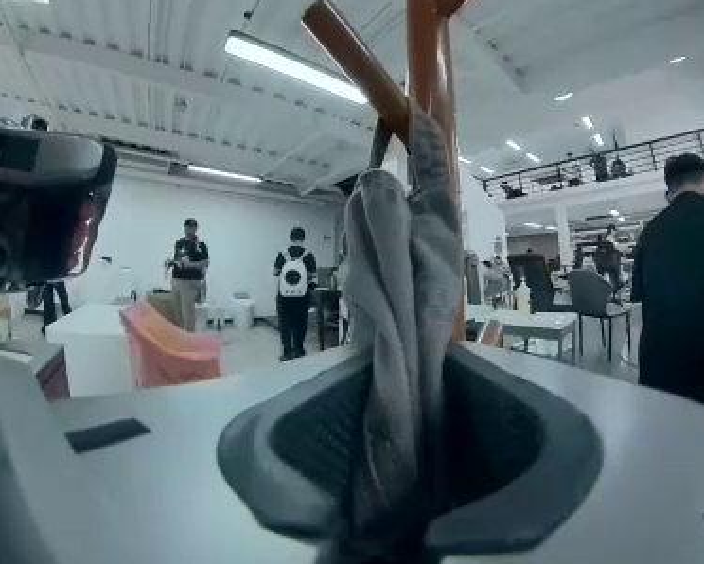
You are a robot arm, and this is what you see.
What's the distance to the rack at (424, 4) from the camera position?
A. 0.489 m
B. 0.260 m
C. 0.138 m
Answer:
C
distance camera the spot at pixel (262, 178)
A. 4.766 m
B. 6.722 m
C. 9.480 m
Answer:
A
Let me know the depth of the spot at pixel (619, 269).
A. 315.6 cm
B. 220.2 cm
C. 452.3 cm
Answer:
A
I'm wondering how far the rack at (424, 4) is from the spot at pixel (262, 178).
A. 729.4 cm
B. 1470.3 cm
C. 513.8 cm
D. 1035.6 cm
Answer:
C
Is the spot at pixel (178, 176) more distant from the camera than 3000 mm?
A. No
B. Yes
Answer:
B
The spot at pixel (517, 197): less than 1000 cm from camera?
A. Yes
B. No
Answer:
A
